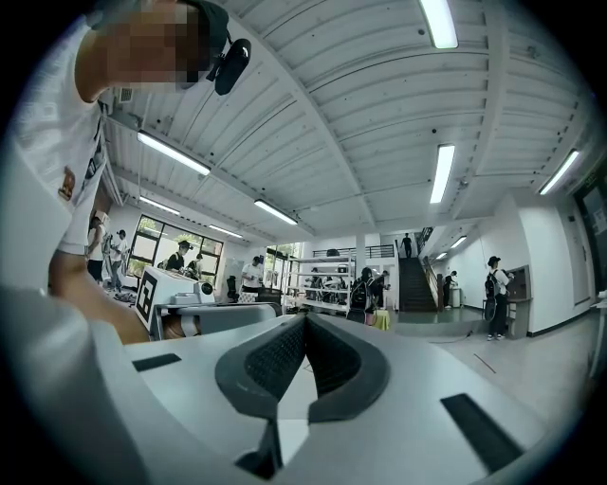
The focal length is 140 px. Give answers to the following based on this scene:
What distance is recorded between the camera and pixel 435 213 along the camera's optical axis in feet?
9.470

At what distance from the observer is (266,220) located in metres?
4.354

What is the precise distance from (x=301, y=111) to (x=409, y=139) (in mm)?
1473

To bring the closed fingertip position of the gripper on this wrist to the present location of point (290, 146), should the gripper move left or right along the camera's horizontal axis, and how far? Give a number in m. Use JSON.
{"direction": "left", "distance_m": 0.220}

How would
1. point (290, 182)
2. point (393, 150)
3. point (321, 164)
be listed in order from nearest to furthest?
point (393, 150)
point (321, 164)
point (290, 182)

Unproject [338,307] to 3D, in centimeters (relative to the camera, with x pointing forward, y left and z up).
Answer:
(366.1, -87.0, -173.7)

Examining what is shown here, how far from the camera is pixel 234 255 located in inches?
238.53

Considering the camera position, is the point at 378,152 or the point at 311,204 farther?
the point at 311,204

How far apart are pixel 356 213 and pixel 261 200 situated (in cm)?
235.4

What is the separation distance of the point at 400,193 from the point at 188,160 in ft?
12.472

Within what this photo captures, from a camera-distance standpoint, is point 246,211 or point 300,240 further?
point 300,240

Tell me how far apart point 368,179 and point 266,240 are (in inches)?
175.35

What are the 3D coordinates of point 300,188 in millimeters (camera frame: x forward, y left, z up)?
(2796, 119, 1131)

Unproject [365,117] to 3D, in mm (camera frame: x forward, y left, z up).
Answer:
(1329, -720, 1524)

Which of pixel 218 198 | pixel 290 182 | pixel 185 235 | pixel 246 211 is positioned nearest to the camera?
pixel 290 182

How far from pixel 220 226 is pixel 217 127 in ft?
12.901

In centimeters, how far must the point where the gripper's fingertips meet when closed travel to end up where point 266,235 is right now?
566.1

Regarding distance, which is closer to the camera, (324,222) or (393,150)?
(393,150)

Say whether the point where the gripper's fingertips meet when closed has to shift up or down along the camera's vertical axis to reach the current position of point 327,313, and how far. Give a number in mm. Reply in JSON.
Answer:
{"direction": "down", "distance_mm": 2007}

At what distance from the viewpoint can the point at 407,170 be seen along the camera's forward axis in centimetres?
194.7

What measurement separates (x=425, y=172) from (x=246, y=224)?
5074 millimetres

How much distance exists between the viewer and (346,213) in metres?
3.643

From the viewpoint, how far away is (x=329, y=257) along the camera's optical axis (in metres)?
3.839

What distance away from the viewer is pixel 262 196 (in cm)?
313.8

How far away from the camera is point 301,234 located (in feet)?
17.046

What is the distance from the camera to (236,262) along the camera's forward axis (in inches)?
235.08

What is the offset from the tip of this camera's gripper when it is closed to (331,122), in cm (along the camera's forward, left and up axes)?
(136.5, -32.6, 157.5)
